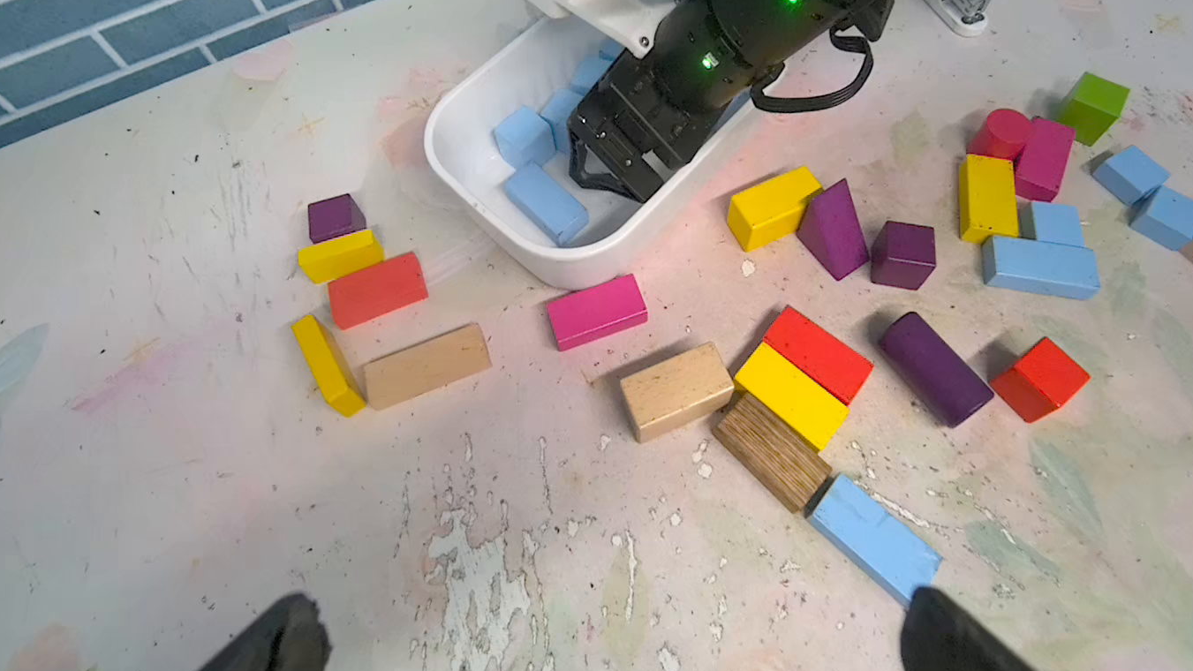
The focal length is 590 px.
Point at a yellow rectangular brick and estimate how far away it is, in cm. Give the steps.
Position in the image: (765, 210)
Edge pixels: (730, 227), (821, 189)
Size in pixels = √((821 − 730)² + (227 − 189)²) = 99 px
Physical size ≈ 6.5 cm
Depth = focal length × physical size / size in pixels = 590 × 6.5 / 99 = 38.7 cm
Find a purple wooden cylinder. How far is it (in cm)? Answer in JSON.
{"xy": [930, 365], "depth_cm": 33.3}
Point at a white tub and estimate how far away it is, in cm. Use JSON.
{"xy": [541, 56], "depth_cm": 43.1}
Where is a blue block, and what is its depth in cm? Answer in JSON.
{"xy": [1024, 265], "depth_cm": 37.1}
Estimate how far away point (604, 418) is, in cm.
35.5
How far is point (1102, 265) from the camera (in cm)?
38.8
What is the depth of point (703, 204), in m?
0.423
